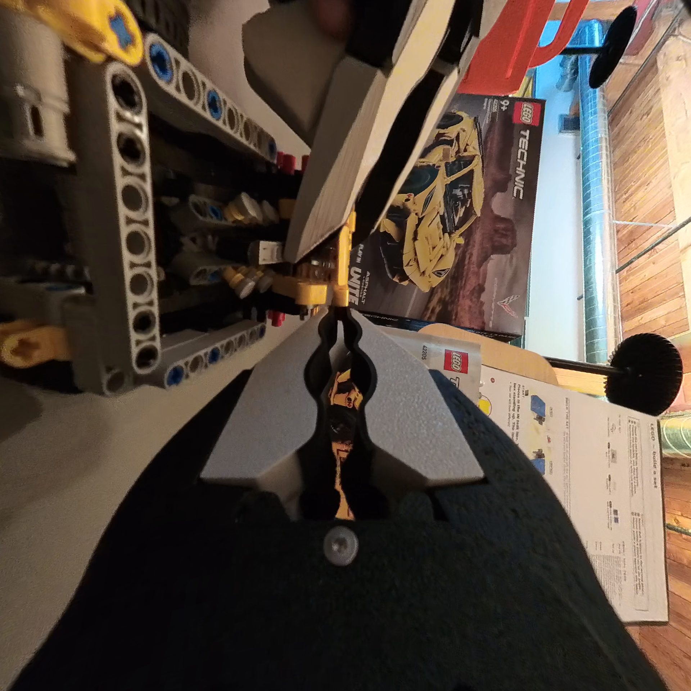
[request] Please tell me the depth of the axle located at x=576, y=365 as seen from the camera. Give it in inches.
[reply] 55.2 in.
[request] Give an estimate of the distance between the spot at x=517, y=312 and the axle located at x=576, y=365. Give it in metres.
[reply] 1.342 m.
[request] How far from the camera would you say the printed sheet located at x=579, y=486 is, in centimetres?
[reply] 39.1 cm.
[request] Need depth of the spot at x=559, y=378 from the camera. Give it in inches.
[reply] 87.9 in.
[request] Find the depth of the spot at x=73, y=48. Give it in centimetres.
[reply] 4.5 cm.
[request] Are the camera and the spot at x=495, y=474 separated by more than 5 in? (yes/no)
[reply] No.
